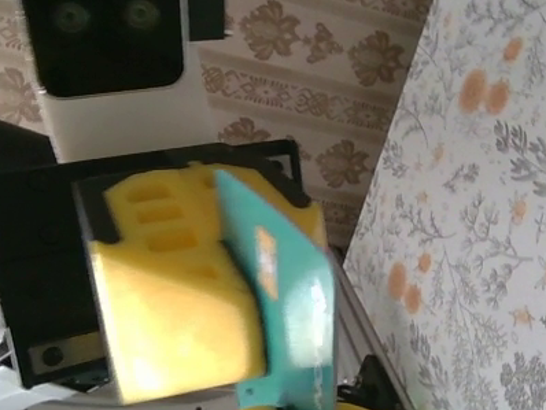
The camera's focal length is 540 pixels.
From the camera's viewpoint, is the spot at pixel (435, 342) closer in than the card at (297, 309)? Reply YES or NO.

NO.

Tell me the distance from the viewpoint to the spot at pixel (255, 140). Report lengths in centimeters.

Depth: 68.7 cm.

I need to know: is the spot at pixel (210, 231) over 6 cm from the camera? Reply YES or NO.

YES.

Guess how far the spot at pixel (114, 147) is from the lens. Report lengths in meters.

Looks like 0.163 m.

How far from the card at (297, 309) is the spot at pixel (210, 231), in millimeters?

Close to 40 mm.

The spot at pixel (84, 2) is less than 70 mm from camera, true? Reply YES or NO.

NO.

